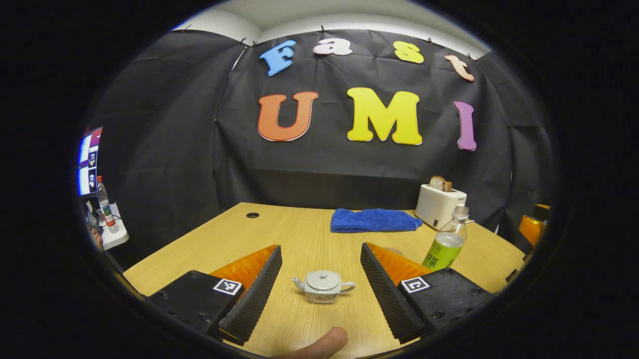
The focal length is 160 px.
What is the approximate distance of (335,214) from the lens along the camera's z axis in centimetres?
57.0

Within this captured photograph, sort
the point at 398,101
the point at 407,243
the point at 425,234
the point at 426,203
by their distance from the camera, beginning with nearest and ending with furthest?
the point at 407,243 → the point at 425,234 → the point at 426,203 → the point at 398,101

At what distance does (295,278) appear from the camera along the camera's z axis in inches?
7.41

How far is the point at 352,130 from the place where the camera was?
62.9 centimetres

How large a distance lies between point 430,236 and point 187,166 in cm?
106.3

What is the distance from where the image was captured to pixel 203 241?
0.328m

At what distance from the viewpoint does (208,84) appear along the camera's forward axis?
0.558 m

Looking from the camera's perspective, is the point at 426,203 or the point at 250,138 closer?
the point at 426,203

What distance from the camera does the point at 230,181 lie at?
74.4 cm

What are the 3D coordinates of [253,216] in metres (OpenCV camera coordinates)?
(-0.252, 0.154, 0.557)

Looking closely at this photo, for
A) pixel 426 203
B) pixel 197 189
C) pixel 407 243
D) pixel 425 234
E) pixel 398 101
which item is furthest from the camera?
pixel 197 189

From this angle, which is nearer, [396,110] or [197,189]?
[396,110]

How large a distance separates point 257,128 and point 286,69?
0.434 m

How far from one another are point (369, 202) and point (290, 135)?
0.481 metres

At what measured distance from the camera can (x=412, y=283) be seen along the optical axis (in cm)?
6.0

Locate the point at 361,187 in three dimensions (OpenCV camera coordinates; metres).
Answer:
(0.175, 0.028, 0.637)

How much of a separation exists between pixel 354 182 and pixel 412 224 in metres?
0.301

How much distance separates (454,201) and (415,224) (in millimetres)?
166

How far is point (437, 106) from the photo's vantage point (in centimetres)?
52.4

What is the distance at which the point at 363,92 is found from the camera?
59.5 cm

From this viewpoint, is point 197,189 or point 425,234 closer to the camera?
point 425,234

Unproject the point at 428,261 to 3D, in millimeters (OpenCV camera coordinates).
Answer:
(170, 142, 172)

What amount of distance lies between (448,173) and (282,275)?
2.582ft
